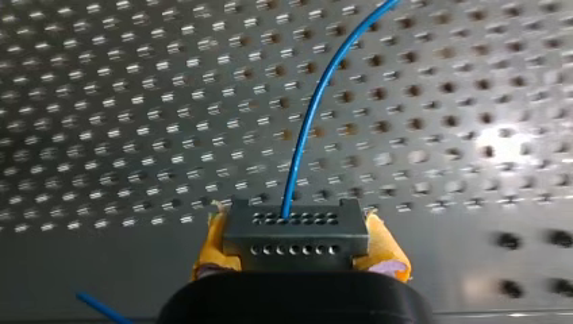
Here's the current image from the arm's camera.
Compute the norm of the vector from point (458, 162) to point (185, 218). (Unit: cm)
Just about 17.5 centimetres.
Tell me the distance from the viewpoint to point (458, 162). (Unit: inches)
9.6 inches.
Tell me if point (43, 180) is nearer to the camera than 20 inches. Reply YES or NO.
YES
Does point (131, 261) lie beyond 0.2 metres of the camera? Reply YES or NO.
YES
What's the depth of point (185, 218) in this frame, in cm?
About 26.9 centimetres from the camera.
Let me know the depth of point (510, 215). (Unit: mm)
Estimated at 244 millimetres.
